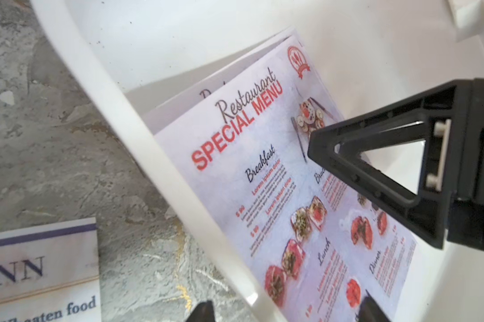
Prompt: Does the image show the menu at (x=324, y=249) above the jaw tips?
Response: Yes.

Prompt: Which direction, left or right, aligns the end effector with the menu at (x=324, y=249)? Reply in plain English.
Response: To line up with the menu at (x=324, y=249), the gripper must shift right.

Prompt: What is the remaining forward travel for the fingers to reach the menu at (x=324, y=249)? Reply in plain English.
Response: Looking down the gripper's axis, the fingertips are behind the menu at (x=324, y=249) by 8.6 centimeters.

